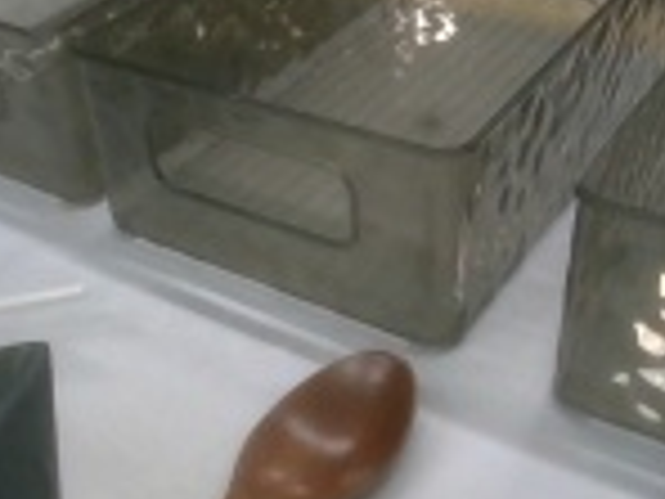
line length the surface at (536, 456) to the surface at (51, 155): 22.3 cm.
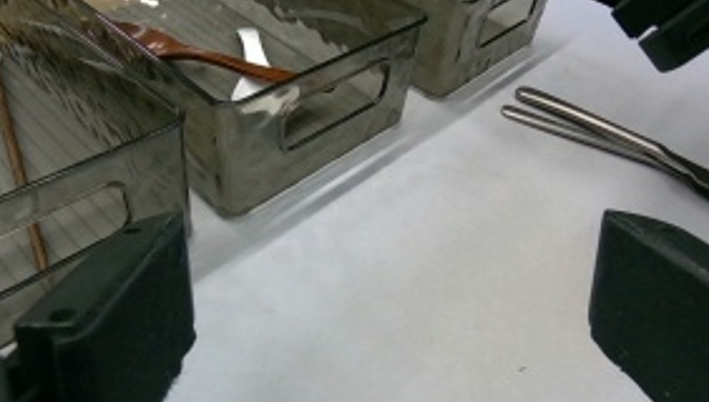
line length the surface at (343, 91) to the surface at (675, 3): 21.5 cm.
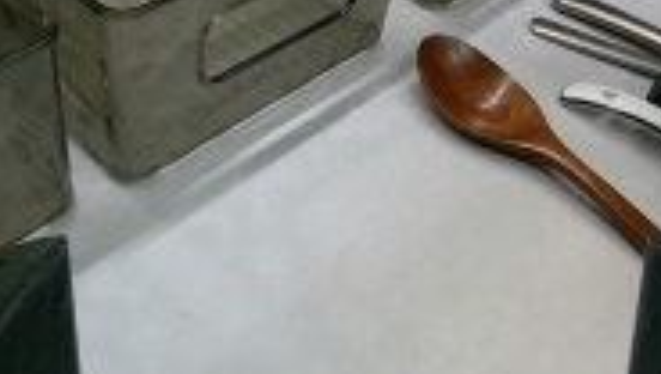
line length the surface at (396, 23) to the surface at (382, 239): 13.5 cm.
